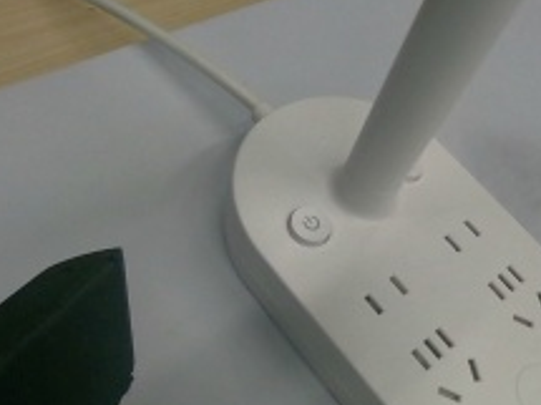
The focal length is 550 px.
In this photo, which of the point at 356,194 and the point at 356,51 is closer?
the point at 356,194

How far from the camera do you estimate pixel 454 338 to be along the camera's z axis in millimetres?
182

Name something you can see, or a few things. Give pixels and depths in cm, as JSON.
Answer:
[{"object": "power button", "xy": [310, 227], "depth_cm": 19.4}]

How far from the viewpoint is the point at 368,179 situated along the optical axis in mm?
188

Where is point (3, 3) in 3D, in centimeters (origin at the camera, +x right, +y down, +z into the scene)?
(-13.5, -10.1, 29.9)

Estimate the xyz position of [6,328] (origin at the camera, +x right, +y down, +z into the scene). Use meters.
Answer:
(-0.034, 0.016, 0.073)

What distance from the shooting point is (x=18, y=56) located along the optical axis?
28.3cm

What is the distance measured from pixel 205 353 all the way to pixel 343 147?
0.314ft

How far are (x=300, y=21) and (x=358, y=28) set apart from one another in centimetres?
3.3

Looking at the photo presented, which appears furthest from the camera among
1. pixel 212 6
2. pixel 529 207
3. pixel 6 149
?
pixel 212 6

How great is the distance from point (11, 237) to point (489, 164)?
219 mm

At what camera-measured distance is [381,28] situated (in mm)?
314

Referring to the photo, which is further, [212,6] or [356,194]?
[212,6]

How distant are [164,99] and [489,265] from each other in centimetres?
15.9

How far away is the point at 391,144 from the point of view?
173 millimetres

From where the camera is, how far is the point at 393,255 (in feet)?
0.64

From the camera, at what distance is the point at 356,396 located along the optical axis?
0.18 m

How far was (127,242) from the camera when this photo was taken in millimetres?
216
